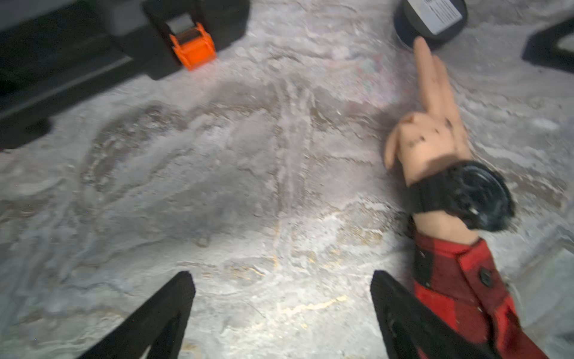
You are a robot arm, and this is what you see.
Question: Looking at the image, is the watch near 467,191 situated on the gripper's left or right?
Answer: That's right.

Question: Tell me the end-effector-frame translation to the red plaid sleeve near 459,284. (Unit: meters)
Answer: It's 0.141 m right, 0.061 m down and 0.041 m forward in the gripper's frame.

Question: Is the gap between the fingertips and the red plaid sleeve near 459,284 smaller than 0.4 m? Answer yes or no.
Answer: Yes.

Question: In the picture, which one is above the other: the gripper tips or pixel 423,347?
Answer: The gripper tips appear above pixel 423,347 in the picture.

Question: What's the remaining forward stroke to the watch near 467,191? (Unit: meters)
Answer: 0.067 m from the fingertips.

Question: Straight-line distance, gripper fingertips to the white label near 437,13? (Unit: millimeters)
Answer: Around 330 mm to the white label near 437,13.

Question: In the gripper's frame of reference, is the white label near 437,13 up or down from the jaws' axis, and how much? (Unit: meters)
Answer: The up/down offset of the white label near 437,13 from the tool axis, in the end effector's frame, is 0.137 m up.

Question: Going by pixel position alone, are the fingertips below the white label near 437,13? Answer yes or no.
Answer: Yes.

